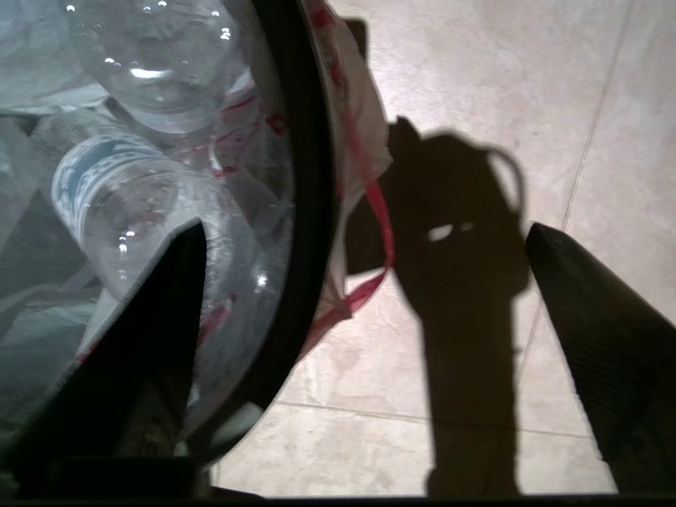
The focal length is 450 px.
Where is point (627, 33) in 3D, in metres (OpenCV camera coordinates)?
(0.240, -0.183, 0.375)

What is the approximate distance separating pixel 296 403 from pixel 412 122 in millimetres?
310

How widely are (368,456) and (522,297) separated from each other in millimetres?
244

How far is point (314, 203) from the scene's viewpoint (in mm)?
124

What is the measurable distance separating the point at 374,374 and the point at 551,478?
249mm

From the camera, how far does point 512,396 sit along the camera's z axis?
485 millimetres

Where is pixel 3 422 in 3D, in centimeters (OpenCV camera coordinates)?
(-14.2, 7.2, 19.1)

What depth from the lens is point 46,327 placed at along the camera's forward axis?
8.94 inches

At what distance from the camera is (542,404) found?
0.490m

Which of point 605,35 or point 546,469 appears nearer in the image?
point 605,35

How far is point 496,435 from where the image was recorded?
500 mm

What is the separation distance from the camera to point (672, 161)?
1.345ft

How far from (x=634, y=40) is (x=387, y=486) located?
0.505m

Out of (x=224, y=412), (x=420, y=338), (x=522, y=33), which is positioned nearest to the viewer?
(x=224, y=412)

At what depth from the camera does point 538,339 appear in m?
0.466

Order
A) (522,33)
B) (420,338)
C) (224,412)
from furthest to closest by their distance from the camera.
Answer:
(420,338)
(522,33)
(224,412)

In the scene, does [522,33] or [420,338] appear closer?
[522,33]

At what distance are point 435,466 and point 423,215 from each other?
0.956 ft

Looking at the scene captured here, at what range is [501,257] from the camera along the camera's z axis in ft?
1.433

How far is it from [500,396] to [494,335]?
74 millimetres

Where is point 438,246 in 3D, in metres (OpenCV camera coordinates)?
(0.095, -0.007, 0.433)

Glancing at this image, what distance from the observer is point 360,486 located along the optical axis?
1.703 feet

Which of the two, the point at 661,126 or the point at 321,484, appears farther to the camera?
the point at 321,484
